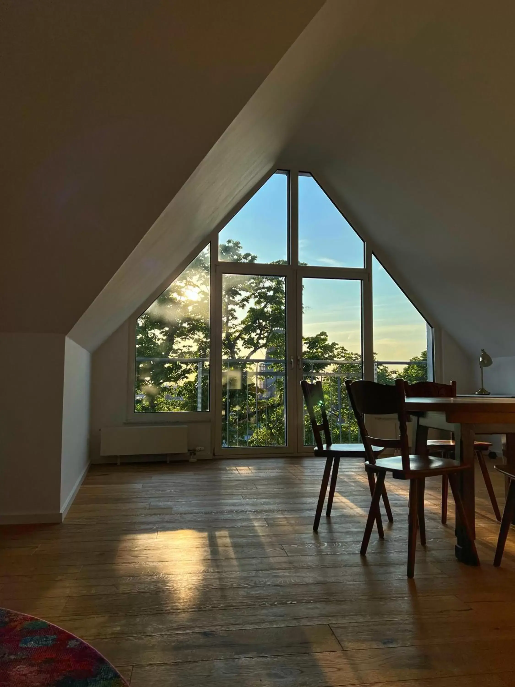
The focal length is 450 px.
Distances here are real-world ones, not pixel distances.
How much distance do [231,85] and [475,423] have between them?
185cm

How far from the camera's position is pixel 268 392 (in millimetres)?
5230

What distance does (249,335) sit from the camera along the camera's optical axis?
206 inches

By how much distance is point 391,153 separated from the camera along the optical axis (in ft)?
13.6

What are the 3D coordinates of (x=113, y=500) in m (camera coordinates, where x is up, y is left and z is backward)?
(-1.12, 1.03, -3.23)

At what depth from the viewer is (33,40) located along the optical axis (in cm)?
148

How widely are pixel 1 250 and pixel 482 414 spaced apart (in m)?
2.43

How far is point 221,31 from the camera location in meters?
1.66

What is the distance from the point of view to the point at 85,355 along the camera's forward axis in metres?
4.12

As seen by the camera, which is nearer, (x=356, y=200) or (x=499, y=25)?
(x=499, y=25)

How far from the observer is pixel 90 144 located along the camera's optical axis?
1.82 m

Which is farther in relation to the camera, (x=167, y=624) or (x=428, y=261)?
(x=428, y=261)

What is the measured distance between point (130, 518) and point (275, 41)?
2.62 m

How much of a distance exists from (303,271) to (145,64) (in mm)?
3854

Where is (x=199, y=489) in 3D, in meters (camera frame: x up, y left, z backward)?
(-1.15, 0.46, -3.55)

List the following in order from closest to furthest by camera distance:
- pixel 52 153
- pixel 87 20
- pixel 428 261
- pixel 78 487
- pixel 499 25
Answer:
pixel 87 20 → pixel 52 153 → pixel 499 25 → pixel 78 487 → pixel 428 261

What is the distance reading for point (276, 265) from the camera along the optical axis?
5324 millimetres

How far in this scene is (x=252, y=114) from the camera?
2465 mm

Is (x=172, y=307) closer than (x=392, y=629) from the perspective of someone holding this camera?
No

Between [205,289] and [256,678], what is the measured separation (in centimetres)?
422

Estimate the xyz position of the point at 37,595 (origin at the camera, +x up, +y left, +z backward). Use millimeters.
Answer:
(-988, 861, -1769)

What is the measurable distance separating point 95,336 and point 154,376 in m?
1.11

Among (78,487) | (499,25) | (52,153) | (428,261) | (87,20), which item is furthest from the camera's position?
(428,261)
